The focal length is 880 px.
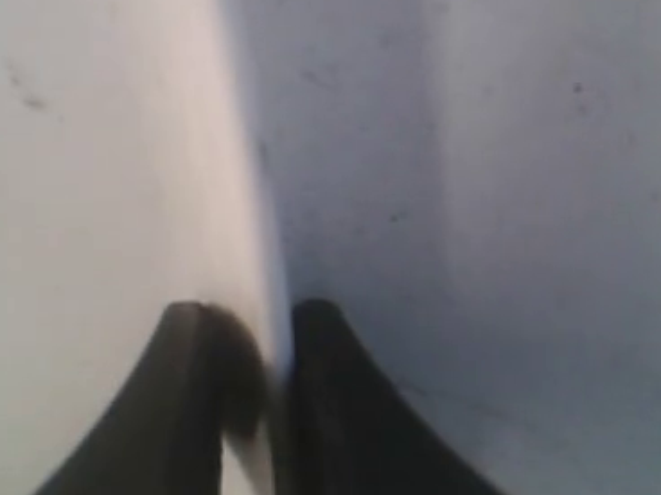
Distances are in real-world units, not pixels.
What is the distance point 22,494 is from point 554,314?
0.10m

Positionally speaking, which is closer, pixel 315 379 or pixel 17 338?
pixel 315 379

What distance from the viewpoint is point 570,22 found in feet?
0.34

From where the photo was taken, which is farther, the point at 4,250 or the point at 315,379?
the point at 4,250

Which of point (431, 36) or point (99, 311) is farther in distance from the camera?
point (99, 311)

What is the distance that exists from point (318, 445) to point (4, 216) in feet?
0.22

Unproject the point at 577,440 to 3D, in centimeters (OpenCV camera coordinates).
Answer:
(3.2, 2.5, 12.1)

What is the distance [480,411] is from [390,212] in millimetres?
30

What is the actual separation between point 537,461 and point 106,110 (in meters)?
0.07

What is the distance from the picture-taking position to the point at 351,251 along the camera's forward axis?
0.12 metres

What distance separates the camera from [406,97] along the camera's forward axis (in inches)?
4.40

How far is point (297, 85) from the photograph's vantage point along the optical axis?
112mm

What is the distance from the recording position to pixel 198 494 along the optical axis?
0.335ft

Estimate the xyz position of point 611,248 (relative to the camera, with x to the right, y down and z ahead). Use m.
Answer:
(0.033, 0.000, 0.110)

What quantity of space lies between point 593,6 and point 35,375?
99 mm

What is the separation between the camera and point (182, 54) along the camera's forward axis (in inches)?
4.43

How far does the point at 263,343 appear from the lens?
0.12m

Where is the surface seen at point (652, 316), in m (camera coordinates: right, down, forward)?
(0.038, 0.008, 0.112)

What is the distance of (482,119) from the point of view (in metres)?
0.11

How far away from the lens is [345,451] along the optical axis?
91mm
